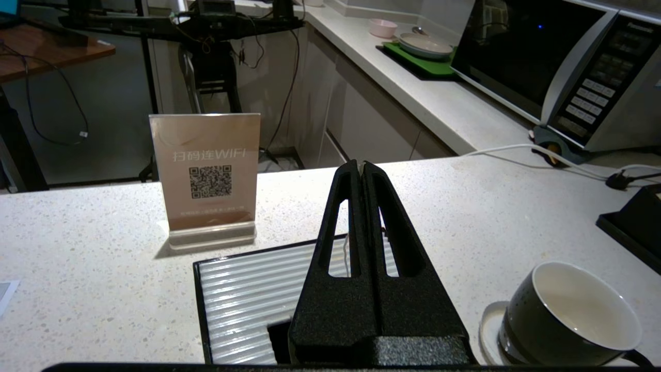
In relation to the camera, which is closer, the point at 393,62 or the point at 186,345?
the point at 186,345

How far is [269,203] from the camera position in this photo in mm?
470

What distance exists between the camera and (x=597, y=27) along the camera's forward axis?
659 mm

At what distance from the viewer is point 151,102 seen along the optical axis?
1603 mm

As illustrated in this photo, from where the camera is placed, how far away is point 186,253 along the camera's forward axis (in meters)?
0.380

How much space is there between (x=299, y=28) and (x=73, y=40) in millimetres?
896

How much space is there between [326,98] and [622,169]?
1.068 meters

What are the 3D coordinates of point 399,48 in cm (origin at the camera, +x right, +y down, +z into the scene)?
(23.6, -50.5, 117.8)

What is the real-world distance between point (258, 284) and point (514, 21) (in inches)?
34.57

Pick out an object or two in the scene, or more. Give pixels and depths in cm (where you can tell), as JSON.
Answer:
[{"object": "black tissue box", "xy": [242, 300]}, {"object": "cup", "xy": [567, 314]}, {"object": "WiFi sign", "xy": [206, 170], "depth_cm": 35.9}, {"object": "thin white string", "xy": [345, 257]}]

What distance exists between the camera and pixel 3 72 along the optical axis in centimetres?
72.9

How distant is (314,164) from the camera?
1.698 metres

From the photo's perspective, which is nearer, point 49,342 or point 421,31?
point 49,342

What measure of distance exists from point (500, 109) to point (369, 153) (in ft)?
1.423

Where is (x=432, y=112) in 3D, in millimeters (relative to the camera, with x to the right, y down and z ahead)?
(248, -196, 831)

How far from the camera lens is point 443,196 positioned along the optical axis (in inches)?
22.00

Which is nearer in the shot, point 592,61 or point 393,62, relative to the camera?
point 592,61

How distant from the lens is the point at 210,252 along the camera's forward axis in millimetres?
387
